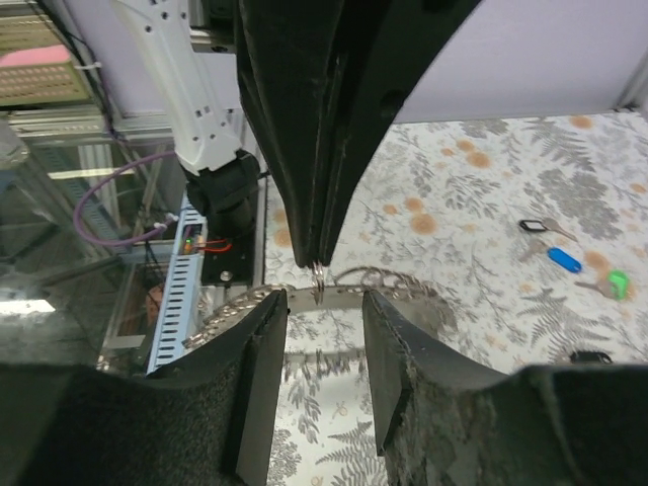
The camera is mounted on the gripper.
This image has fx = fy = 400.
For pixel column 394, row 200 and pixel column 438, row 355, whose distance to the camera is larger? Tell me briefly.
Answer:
pixel column 394, row 200
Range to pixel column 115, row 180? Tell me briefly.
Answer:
Somewhere near 26 in.
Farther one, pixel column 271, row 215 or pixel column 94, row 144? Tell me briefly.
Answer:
Pixel column 94, row 144 is further.
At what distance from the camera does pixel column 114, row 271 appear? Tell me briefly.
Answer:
Estimated at 22 in.
